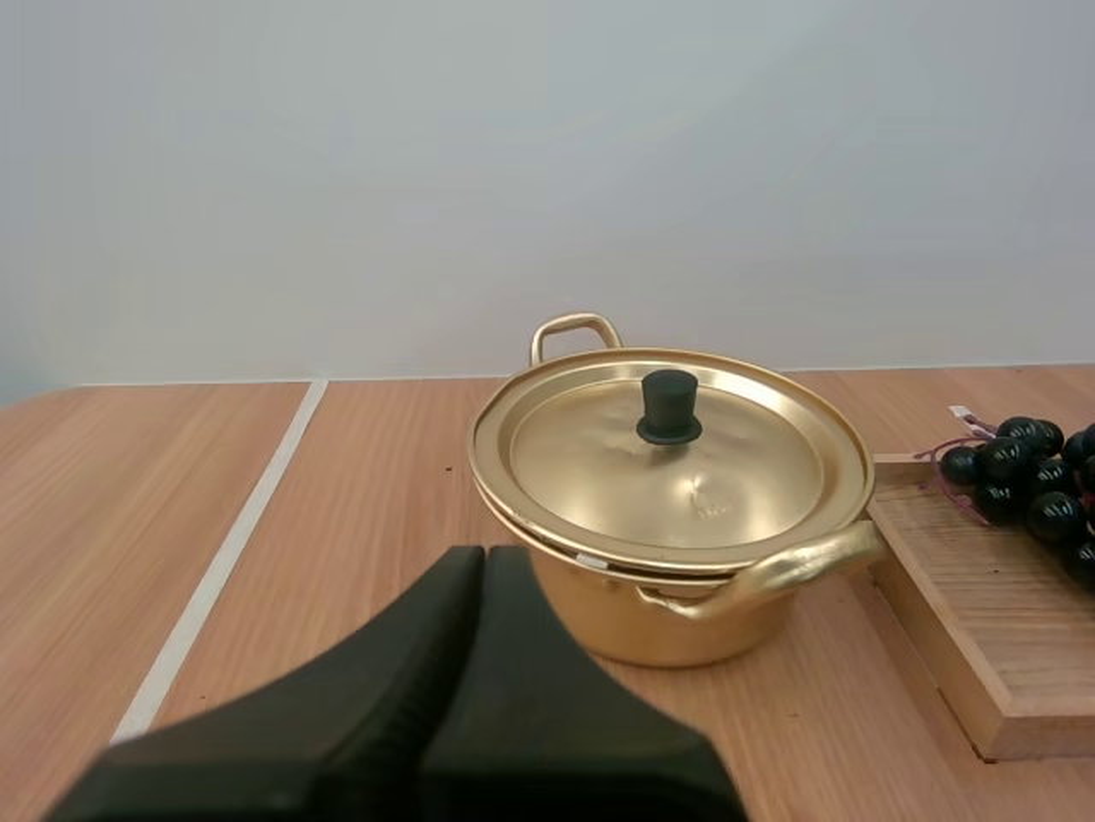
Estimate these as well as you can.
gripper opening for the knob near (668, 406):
0.02 m
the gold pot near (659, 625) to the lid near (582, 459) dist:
0.07 m
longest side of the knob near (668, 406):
0.03 m
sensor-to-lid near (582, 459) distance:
0.28 m
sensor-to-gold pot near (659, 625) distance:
0.25 m
